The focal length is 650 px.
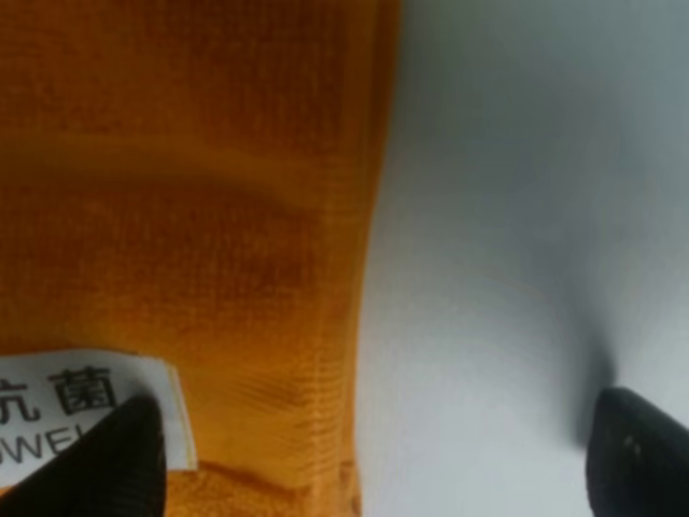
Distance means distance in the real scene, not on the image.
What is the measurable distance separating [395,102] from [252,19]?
0.03 meters

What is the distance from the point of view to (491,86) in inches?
4.18

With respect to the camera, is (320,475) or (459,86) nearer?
(459,86)

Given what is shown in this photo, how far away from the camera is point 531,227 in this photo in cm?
11.5

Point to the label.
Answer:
(75, 402)

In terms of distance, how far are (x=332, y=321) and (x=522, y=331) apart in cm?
3.6

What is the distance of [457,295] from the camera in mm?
123

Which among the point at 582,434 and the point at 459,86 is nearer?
the point at 459,86

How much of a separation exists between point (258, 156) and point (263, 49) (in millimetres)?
17

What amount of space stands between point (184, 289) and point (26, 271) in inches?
1.11

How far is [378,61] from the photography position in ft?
0.35

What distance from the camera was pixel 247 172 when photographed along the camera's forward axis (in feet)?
0.37

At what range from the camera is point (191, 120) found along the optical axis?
10.8 cm

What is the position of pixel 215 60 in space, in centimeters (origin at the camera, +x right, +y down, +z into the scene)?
(-2.0, -3.1, 10.4)

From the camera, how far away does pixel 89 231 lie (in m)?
0.12

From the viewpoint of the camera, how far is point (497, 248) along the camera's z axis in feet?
0.38

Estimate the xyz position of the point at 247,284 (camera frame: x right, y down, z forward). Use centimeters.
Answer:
(-1.8, 0.5, 12.0)
